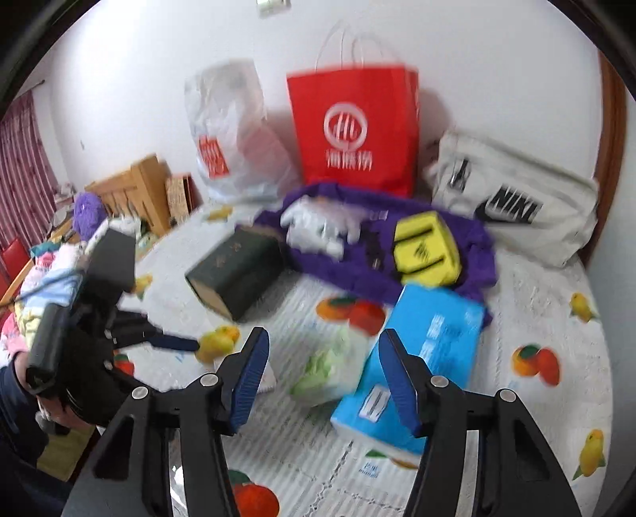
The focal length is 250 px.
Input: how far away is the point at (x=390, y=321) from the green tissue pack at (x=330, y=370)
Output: 7.3 centimetres
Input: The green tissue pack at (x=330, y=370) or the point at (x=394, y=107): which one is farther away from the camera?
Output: the point at (x=394, y=107)
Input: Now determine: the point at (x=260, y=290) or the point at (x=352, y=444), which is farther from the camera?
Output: the point at (x=260, y=290)
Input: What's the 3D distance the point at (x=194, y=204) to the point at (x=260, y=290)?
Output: 75.7 centimetres
